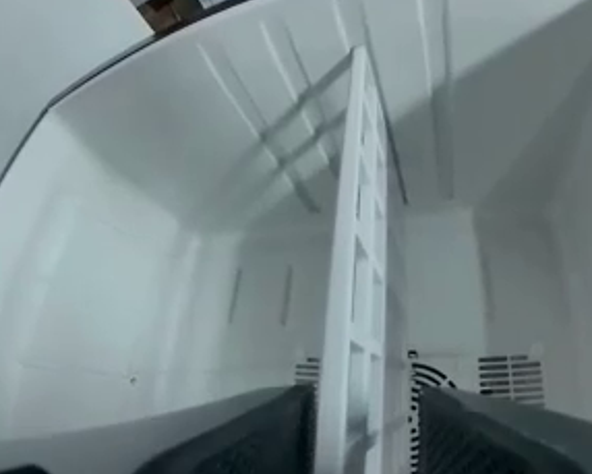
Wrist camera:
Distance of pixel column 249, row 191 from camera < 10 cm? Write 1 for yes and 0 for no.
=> 0
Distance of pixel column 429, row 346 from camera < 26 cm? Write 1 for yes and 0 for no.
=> 1
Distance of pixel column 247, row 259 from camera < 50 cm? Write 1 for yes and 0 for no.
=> 1
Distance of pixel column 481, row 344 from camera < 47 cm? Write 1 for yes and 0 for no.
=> 1
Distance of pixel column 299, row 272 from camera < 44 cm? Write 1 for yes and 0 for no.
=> 1
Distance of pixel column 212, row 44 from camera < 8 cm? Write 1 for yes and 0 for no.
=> 0
